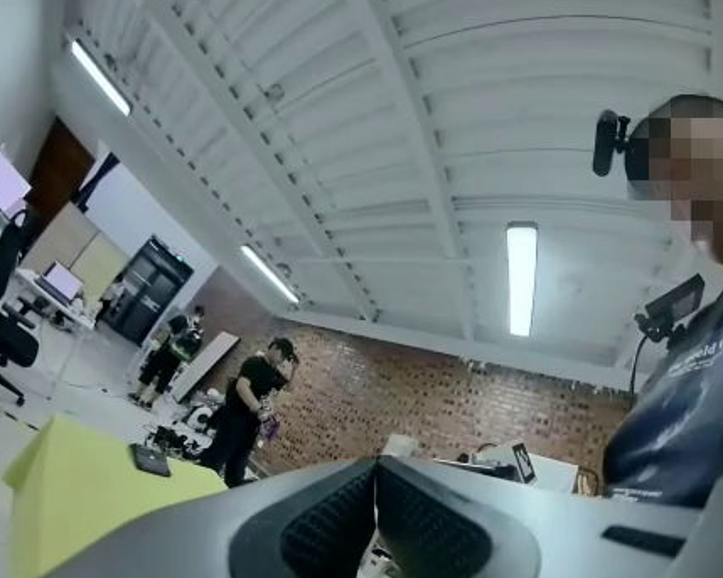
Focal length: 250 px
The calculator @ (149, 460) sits 0.527 m from the camera.
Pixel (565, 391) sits 2.021 m from the camera.
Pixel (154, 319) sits 6.921 m from the camera.
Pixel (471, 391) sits 2.490 m from the camera.
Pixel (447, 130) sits 1.538 m from the camera.
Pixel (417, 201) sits 2.102 m from the camera.
